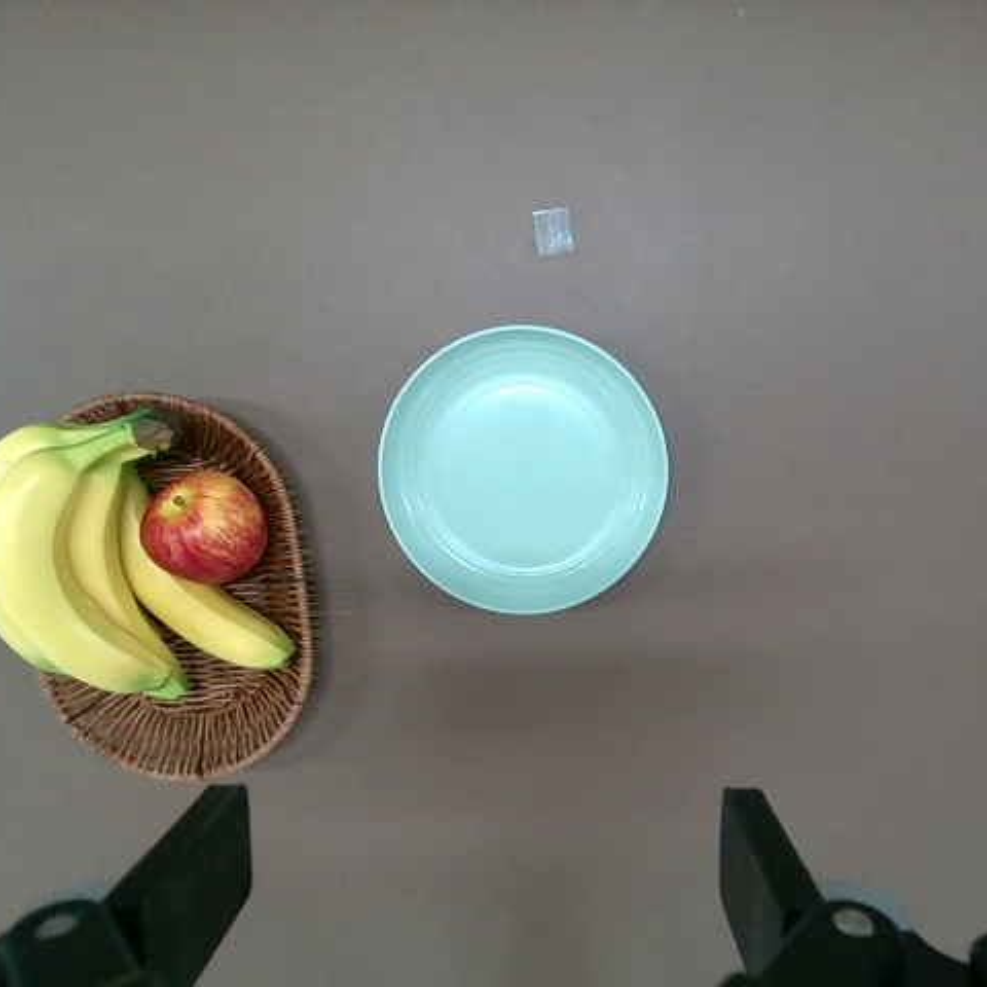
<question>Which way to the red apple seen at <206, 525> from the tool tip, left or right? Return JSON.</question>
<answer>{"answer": "left"}</answer>
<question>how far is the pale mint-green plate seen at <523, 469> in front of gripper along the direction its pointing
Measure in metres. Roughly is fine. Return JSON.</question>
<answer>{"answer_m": 0.40}</answer>
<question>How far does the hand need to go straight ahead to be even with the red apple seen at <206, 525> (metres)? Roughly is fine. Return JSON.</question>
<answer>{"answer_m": 0.36}</answer>
